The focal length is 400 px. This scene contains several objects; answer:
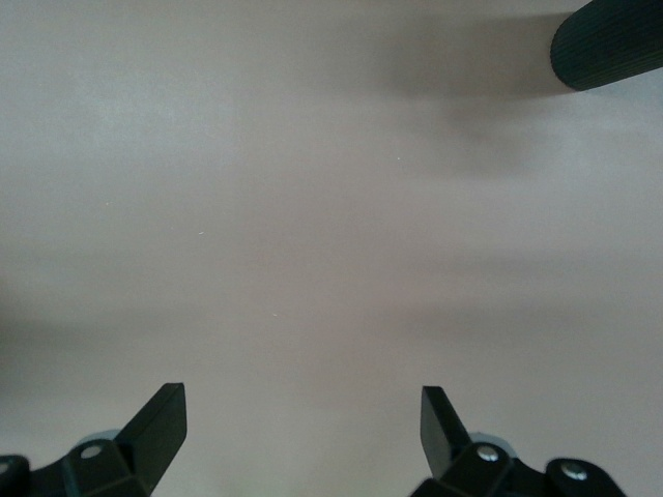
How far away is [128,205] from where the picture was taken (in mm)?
541

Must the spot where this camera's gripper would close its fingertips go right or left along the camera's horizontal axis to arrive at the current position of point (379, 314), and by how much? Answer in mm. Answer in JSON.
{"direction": "right", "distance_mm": 76}

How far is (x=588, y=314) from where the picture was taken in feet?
1.891

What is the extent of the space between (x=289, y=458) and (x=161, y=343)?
265 mm

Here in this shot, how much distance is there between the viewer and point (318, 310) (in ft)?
1.876

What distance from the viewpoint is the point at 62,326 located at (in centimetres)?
57.4

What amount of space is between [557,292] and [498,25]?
0.369 m

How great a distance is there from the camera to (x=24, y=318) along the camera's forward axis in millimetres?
571

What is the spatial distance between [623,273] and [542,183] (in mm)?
181

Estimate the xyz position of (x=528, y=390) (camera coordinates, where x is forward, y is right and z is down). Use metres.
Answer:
(0.599, 0.293, 0.212)

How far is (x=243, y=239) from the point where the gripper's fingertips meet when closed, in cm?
41.1

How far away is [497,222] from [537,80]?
18.9 cm

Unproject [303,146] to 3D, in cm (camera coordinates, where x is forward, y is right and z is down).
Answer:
(52.8, -4.1, -13.6)

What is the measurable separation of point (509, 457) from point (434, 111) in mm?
486

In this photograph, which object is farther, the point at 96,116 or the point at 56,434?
the point at 56,434

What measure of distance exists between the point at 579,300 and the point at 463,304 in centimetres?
16.8

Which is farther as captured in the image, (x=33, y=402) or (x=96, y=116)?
(x=33, y=402)

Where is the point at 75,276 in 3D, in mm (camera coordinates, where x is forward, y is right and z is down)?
(560, -365, 38)

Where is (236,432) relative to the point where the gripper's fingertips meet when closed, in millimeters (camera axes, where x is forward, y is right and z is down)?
(446, -138, 219)

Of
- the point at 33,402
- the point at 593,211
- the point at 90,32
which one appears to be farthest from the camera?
the point at 33,402

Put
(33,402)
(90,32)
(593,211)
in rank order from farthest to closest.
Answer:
(33,402) → (593,211) → (90,32)

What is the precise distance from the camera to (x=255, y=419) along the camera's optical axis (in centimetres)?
60.6

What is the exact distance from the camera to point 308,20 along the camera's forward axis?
0.498m

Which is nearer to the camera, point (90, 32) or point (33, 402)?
point (90, 32)

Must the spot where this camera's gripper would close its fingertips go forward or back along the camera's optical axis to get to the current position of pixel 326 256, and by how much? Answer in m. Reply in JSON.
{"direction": "forward", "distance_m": 0.393}

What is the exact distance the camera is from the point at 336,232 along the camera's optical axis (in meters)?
0.551

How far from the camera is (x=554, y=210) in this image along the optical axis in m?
0.547
